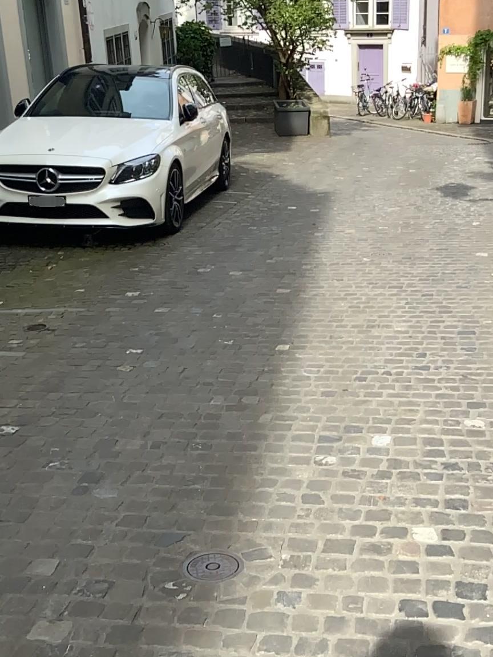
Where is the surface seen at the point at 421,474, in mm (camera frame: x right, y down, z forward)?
(645, 538, 3329)

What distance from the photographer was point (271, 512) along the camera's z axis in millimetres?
3121

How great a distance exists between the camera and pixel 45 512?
318cm

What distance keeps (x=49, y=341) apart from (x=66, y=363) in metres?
0.38

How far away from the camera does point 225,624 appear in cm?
253

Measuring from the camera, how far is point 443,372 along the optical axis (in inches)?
169

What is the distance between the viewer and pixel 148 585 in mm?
2733

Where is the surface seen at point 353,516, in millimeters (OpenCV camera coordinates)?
(360, 635, 3062)

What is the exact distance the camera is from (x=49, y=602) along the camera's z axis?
2668mm

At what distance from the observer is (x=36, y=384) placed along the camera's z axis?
4.41 m

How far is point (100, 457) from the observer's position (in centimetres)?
360

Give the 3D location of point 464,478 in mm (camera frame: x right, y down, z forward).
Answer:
(793, 547, 3280)

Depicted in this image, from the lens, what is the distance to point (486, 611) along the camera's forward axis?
8.25 feet
